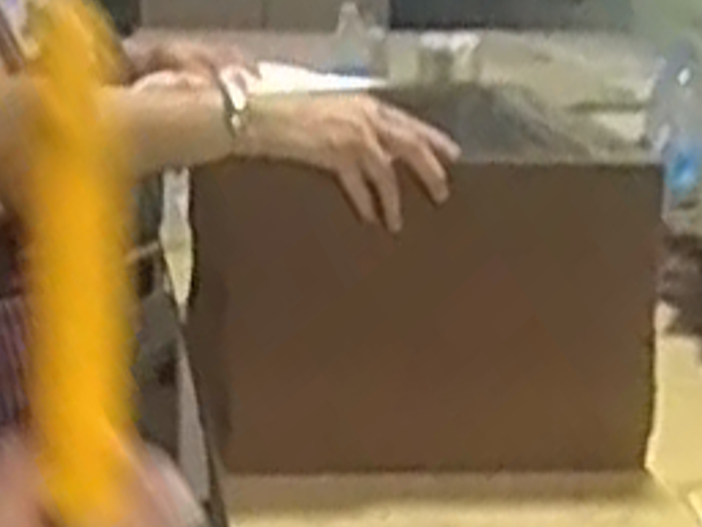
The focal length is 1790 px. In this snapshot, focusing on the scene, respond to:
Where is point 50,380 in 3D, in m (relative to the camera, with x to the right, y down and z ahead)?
(-0.073, 0.029, 0.430)

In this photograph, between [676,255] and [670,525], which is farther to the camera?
[676,255]

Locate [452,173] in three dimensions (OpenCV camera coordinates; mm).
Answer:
(77, -69, 1380)

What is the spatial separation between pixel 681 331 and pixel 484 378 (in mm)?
459

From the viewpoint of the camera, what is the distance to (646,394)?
149.7cm

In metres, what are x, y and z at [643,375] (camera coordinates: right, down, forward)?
(0.240, 0.093, 1.496)

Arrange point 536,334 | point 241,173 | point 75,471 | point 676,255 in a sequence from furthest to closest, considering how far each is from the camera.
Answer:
point 676,255, point 536,334, point 241,173, point 75,471

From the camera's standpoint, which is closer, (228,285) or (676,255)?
(228,285)

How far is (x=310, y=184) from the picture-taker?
1.358 metres

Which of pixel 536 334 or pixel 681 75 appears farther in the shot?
pixel 681 75

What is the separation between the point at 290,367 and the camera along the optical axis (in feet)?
4.586

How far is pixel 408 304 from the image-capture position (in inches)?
55.98

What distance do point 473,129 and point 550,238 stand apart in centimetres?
33.8

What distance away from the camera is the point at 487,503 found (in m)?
1.449

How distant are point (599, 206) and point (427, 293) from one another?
0.153 metres

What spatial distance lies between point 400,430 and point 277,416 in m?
0.107

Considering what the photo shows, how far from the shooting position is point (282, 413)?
143.0cm

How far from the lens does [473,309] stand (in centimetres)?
144.5

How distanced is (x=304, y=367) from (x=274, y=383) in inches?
1.16

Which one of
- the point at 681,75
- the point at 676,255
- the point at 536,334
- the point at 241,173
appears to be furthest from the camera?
the point at 681,75

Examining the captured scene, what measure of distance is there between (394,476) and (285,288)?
0.674 ft

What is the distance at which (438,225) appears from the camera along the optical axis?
1398mm

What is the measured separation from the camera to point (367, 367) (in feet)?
4.705
